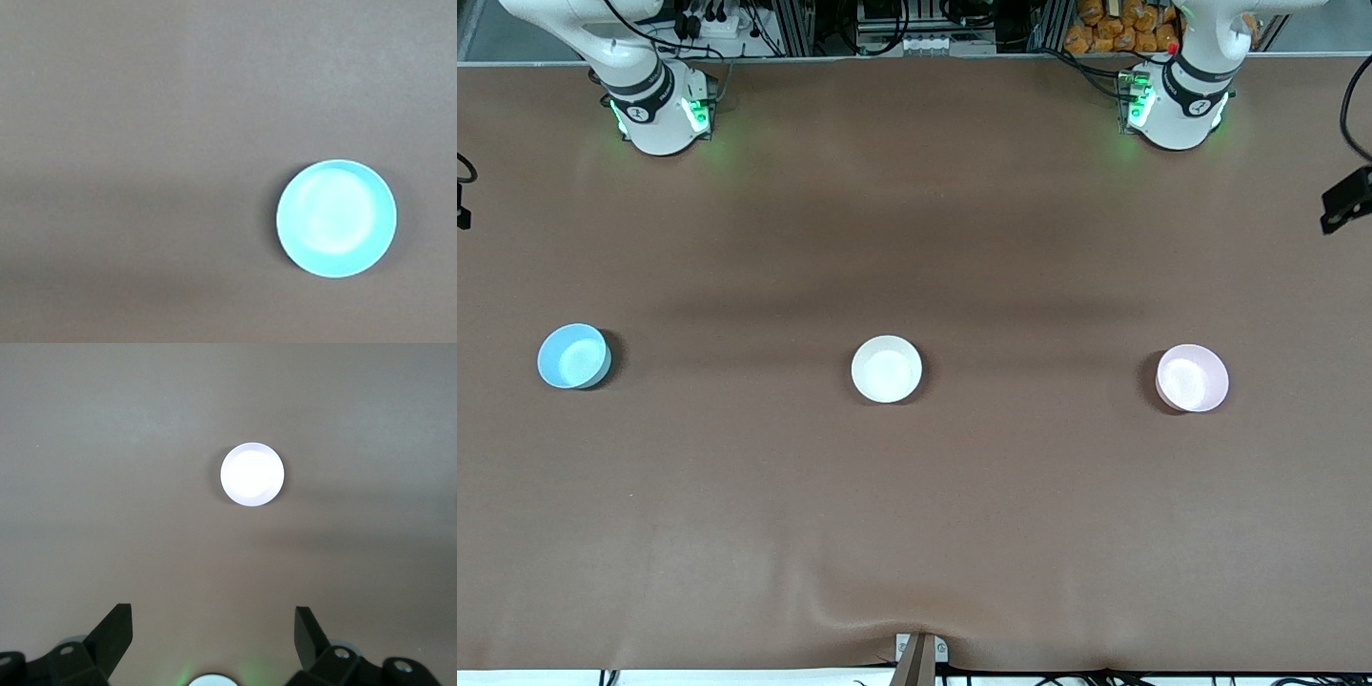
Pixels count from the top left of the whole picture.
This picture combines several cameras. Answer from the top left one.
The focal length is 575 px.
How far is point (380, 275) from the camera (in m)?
0.63
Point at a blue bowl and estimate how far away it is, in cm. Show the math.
Position in the image: (336, 216)
Opposite edges: (276, 219), (397, 219)
Size in the image = 397 - 276 = 121 px
Actual size ≈ 12.3 cm
Depth = focal length · actual size / size in the image = 575 · 12.3 / 121 = 58.5 cm
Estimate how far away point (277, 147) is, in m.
0.60
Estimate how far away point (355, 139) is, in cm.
59.4
